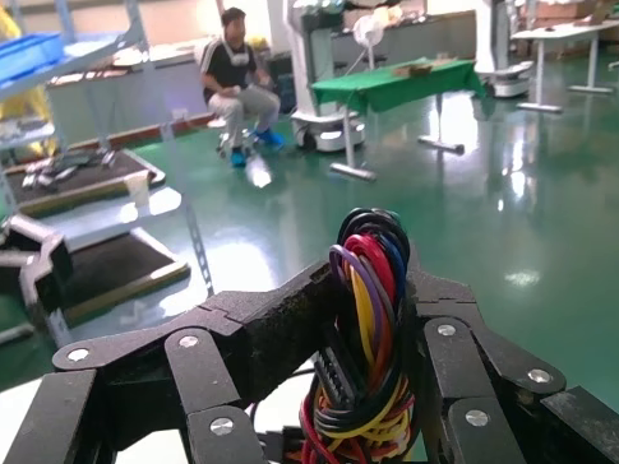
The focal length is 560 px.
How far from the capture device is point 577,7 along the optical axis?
246.40 inches

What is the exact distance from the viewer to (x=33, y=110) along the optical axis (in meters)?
3.776

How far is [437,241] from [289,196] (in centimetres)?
125.5

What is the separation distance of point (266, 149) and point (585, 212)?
114.15 inches

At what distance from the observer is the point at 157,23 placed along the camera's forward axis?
18.815ft

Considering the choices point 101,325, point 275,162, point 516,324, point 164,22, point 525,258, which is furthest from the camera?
point 164,22

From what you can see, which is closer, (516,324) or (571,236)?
(516,324)

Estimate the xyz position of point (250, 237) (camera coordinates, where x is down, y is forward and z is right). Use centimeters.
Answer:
(3.6, 332.7, -34.3)

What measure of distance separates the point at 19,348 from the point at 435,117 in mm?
4090

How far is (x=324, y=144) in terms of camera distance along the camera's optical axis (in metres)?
4.830

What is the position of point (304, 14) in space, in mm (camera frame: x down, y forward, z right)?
(-1795, 4658, -36)

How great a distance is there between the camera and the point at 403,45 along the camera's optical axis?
6364 mm

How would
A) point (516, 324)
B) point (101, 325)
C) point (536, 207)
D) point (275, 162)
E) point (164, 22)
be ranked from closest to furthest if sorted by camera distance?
point (101, 325), point (516, 324), point (536, 207), point (275, 162), point (164, 22)

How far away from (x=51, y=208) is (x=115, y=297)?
1.181ft

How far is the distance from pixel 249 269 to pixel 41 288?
2.649 metres

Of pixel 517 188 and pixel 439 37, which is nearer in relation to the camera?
pixel 517 188

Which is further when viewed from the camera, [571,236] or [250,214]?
[250,214]

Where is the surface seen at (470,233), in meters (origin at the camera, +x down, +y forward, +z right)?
(0.012, 3.024, 0.886)

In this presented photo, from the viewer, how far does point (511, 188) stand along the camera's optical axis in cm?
353.4

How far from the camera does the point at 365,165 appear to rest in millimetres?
4361

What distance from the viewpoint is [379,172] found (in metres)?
4.144

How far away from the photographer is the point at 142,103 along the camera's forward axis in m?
5.755

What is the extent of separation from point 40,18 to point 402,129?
3.438 meters
